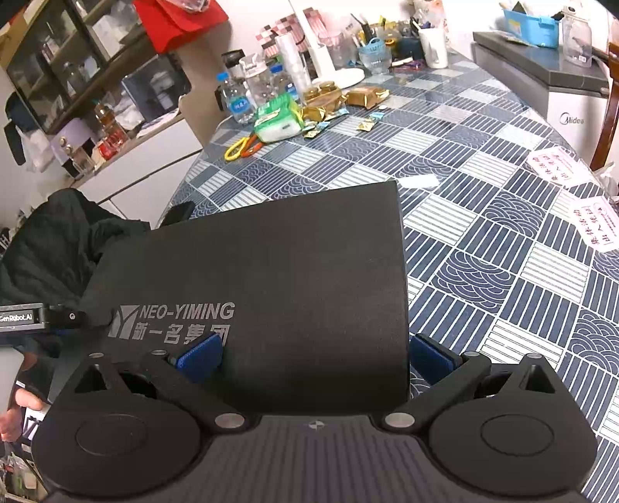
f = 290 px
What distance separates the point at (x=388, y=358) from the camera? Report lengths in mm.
116 mm
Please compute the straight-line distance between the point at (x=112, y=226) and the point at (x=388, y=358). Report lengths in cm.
74.3 cm
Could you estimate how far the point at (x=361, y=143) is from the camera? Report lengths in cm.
52.3 cm
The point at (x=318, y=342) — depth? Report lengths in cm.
12.9 cm
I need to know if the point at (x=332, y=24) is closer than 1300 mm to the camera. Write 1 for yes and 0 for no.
1
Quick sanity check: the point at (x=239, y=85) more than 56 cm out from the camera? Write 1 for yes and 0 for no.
1
